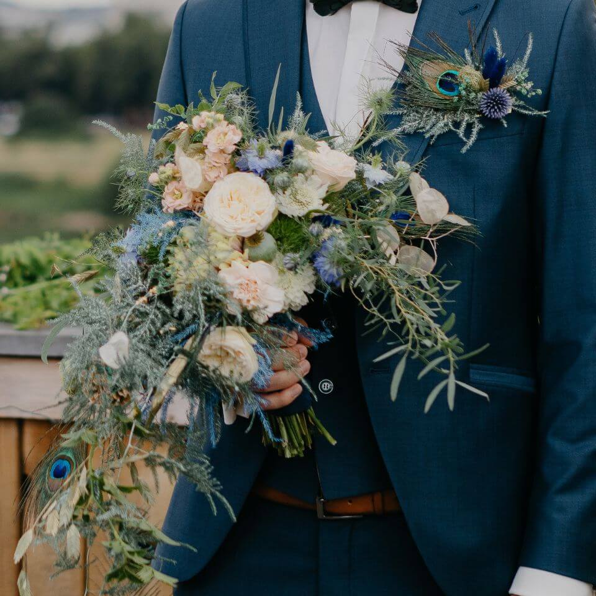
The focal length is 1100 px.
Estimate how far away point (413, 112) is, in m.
1.217
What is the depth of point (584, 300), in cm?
117.1
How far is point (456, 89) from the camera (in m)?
1.206
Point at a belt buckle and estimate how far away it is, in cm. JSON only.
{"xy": [328, 516], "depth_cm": 122.9}
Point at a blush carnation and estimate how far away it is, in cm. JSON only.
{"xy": [254, 288], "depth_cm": 105.0}
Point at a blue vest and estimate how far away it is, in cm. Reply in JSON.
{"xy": [330, 387], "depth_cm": 123.6}
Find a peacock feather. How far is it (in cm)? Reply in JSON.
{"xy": [51, 476], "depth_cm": 110.3}
